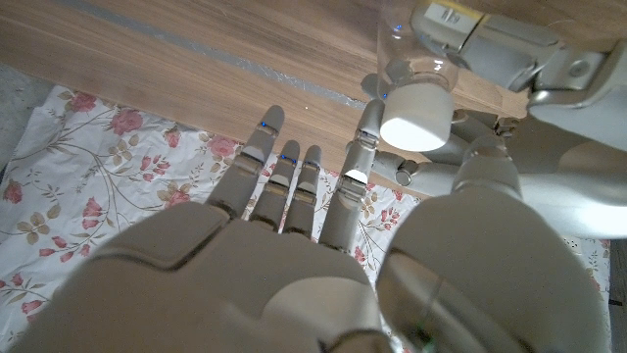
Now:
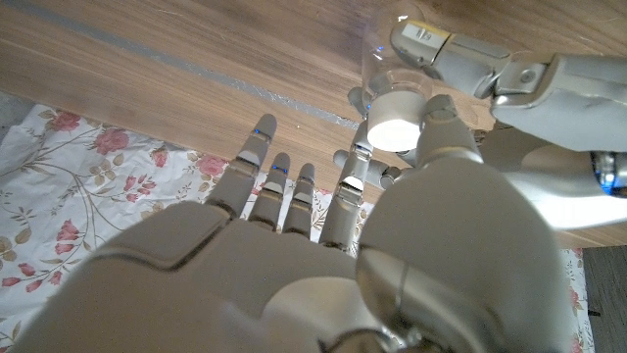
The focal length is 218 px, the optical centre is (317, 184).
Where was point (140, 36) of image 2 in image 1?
[141, 14]
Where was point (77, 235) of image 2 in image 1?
[101, 212]
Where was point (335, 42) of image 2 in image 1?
[344, 15]
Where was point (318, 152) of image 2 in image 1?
[326, 133]
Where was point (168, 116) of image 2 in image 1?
[177, 96]
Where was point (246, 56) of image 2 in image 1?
[249, 33]
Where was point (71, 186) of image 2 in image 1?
[92, 166]
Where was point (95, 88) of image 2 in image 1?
[106, 69]
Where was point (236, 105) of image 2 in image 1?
[243, 85]
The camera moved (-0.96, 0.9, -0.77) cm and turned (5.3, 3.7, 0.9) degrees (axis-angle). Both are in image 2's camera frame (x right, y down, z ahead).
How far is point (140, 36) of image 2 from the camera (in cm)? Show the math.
Match in image 1: (141, 14)
Lens distortion: small, but non-square pixels can throw off triangulation
Depth ≈ 26.1 cm
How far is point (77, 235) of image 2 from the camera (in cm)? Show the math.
Match in image 1: (101, 212)
Lens distortion: small
Without the rotation = (101, 212) rotated by (-5.3, -3.7, -0.9) degrees = (67, 239)
Disparity in x = 67 - 77 = -10 px
Pixels from centre = 67 - 317 = -250 px
Depth = (focal length × move right - pixels from centre × move ahead) / disparity = (218 × (-0.96) - (-250) × (-0.77)) / (-10) = (-209.28 - 192.5) / (-10) = -401.78 / (-10) = 40.2 cm
